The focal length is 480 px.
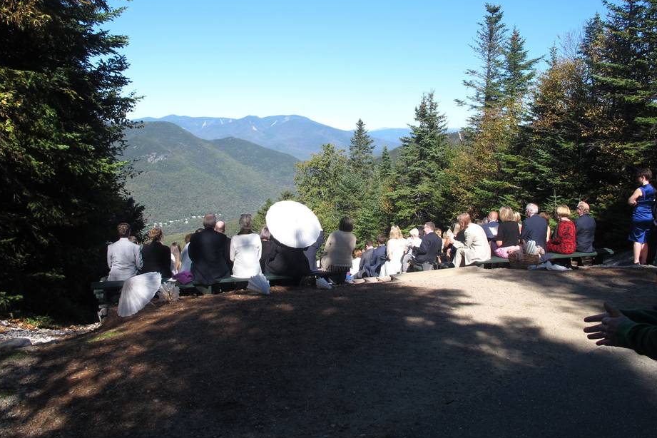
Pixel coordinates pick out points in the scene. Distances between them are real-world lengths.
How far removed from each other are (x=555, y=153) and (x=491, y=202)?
28.8 ft

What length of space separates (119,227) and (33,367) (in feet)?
13.7

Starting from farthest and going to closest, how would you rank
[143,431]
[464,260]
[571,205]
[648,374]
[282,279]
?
[571,205], [464,260], [282,279], [648,374], [143,431]

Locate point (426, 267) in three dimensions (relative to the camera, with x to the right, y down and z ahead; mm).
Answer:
(2390, 1188, 11694)

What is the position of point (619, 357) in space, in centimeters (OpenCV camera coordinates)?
(313, 149, 518)

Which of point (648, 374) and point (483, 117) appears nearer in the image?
point (648, 374)

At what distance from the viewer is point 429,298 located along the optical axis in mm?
7728

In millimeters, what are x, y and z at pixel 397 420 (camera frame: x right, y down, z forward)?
(549, 1599, 3822)

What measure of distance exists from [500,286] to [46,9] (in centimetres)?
1221

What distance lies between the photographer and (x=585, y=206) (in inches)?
417

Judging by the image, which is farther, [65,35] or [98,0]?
[98,0]

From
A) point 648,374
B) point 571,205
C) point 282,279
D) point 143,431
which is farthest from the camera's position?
point 571,205

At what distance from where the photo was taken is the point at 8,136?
1040 cm

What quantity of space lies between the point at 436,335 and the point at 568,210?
6.31 metres

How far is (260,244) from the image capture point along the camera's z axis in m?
9.05

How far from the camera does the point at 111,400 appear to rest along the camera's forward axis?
4.31m

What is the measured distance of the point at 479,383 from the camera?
14.8 ft

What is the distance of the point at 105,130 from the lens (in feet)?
55.5

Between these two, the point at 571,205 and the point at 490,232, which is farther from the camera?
the point at 571,205

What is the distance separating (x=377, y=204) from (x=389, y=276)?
46.0 metres

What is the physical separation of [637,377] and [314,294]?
4.77 m

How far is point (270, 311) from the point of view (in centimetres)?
666

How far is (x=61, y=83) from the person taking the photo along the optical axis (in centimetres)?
1373
